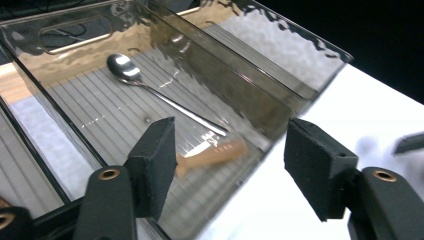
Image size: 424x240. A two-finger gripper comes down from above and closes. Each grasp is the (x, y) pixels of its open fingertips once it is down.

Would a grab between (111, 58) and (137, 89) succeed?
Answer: No

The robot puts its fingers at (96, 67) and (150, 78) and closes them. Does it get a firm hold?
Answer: No

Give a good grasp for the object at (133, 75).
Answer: [[102, 86], [142, 61]]

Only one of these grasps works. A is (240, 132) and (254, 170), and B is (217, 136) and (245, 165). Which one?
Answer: B

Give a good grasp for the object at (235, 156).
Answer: [[219, 138], [231, 170]]

